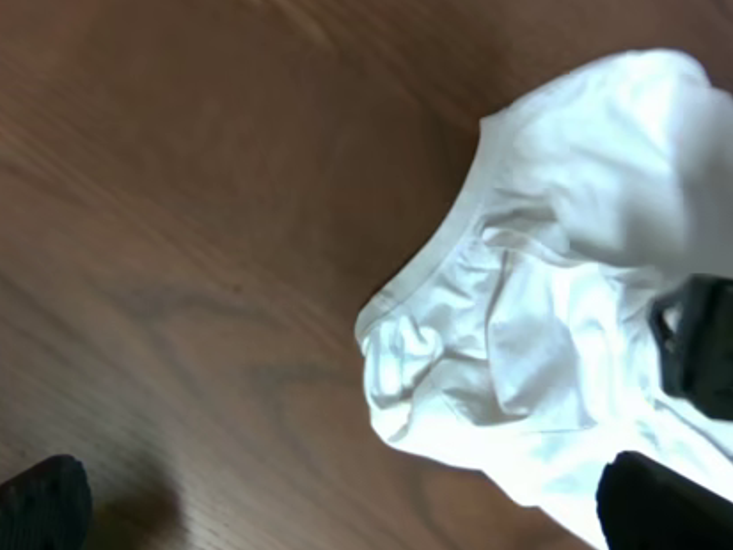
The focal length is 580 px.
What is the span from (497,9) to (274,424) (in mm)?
343

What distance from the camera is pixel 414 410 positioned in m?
0.349

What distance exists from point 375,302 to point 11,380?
0.229 m

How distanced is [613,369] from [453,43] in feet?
0.862

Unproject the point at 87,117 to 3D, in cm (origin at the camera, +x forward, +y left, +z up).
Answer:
(37.0, 18.2, 10.2)

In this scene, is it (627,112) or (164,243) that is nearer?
(164,243)

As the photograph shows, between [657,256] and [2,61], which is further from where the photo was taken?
[657,256]

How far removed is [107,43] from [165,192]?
0.109 metres

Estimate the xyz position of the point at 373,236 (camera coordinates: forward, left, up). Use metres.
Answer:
(0.395, -0.004, 0.026)

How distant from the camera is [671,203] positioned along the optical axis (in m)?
0.443

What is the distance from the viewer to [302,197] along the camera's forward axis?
39.0 cm

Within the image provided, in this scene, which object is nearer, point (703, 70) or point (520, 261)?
point (520, 261)

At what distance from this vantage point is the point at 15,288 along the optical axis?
347mm

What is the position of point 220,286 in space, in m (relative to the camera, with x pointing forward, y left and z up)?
(0.371, 0.095, -0.008)

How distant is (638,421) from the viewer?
41.0 cm

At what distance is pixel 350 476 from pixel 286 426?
5.3 cm

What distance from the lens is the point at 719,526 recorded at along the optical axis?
0.072 meters

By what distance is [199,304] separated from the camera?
36.7cm

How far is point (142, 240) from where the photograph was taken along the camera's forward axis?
36.6 centimetres

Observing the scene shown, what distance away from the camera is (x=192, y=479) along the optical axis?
0.352 m

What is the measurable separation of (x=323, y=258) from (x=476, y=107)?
0.159m
